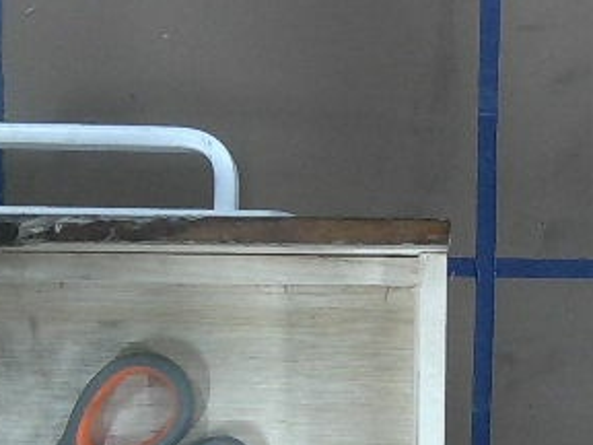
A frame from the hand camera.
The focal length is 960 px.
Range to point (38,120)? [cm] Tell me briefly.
The distance between the lens and point (38,120) is 49.6 centimeters.
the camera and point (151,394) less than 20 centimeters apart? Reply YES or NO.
NO.
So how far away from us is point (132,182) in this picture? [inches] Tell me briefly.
Point (132,182) has a depth from the camera of 19.4 inches.
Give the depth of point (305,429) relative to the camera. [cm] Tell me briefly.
Relative to the camera, point (305,429) sits at a depth of 37.8 centimeters.
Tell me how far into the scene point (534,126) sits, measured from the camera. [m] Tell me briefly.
From the viewpoint of this photo, point (534,126) is 0.472 meters away.
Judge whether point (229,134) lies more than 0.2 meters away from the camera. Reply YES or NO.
YES.
